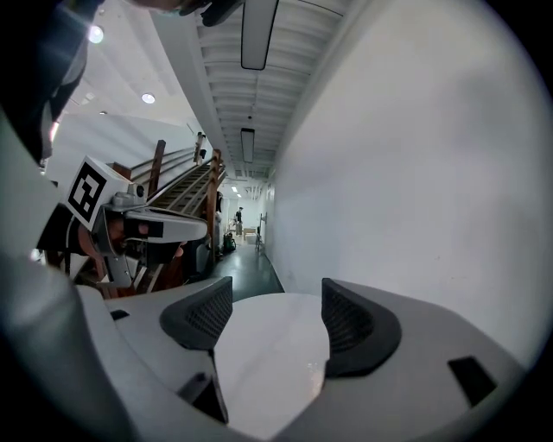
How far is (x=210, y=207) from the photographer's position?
237.0 cm

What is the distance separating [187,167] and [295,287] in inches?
172.89

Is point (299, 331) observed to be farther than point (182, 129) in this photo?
No

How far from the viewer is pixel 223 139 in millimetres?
2119

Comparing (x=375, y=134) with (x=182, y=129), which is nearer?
(x=375, y=134)

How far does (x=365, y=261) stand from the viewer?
1.540 ft

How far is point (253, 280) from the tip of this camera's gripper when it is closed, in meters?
2.241

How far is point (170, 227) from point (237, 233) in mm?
3928

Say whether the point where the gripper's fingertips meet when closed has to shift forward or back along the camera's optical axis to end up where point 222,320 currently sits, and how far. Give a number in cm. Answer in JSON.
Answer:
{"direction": "back", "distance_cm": 3.5}

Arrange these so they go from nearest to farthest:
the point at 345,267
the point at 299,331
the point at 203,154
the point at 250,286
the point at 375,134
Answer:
the point at 299,331
the point at 375,134
the point at 345,267
the point at 250,286
the point at 203,154

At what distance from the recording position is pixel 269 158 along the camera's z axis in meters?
3.015

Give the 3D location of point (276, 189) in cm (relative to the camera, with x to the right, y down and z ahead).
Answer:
(-3.4, -57.0, 249.2)

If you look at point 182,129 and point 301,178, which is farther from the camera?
point 182,129

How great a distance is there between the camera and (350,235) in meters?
0.577

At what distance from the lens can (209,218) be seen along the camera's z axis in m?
2.378

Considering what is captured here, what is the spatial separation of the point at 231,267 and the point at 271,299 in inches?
92.67

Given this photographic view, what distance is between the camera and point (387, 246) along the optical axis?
377mm

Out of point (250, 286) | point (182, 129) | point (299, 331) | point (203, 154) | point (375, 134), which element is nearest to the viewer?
point (299, 331)

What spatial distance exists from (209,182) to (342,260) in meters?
2.507

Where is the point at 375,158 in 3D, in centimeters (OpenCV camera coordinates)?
(39.2, -24.3, 42.6)

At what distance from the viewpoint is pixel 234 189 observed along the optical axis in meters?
3.799

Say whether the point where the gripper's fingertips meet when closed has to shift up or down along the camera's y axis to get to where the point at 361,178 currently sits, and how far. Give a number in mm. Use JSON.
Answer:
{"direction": "up", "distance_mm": 234}

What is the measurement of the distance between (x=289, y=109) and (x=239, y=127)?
92.4 centimetres

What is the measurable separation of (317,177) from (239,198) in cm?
334.8

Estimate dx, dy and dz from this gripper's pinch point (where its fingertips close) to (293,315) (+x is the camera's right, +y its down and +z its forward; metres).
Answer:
(0.060, 0.280, 0.282)

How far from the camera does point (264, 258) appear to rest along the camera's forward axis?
311.7cm

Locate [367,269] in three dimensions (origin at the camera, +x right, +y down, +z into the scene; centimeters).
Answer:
(36.6, 20.8, 45.2)
